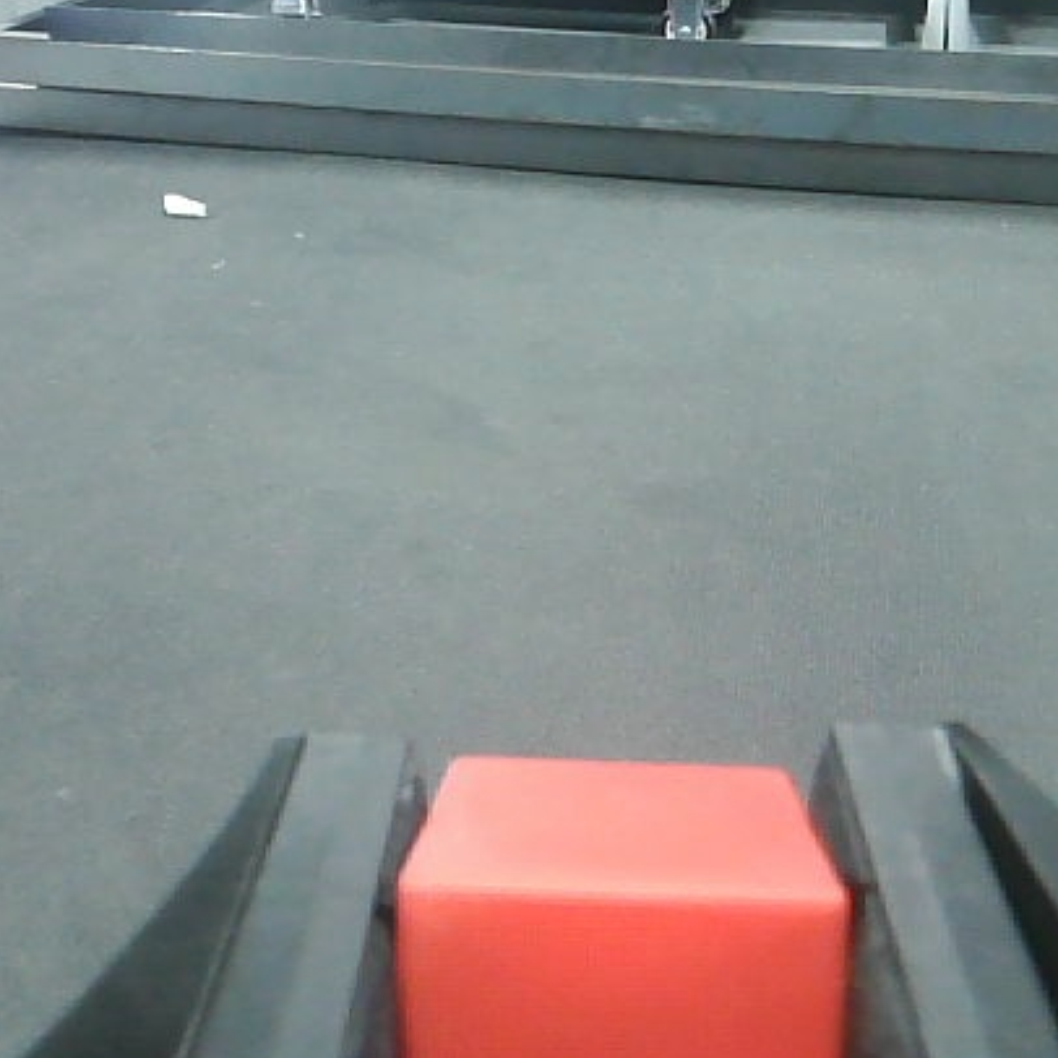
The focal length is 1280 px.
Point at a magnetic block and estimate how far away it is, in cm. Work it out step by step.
Location: (624, 931)
Edge pixels: (397, 945), (845, 945)
Size in pixels = 845 - 397 = 448 px
Real size: about 3.3 cm
Depth = focal length * real size / size in pixels = 1280 * 3.3 / 448 = 9.4 cm
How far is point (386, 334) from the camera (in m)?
0.803
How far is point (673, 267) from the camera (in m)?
0.888
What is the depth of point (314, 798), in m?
0.103
